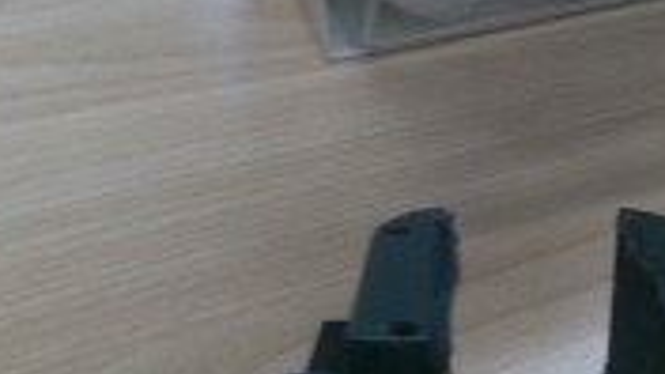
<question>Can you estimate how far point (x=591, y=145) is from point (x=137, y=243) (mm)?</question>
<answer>107 mm</answer>
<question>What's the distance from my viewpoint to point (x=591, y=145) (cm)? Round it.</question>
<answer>20 cm</answer>
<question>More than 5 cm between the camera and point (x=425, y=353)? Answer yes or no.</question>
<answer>yes</answer>
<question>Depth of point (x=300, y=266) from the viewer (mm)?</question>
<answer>178 mm</answer>
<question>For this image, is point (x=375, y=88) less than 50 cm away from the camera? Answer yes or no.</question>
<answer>yes</answer>
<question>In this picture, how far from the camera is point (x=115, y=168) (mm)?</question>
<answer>202 mm</answer>
